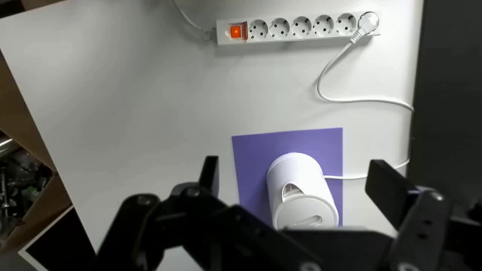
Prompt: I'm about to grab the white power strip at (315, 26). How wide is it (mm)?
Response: approx. 46 mm

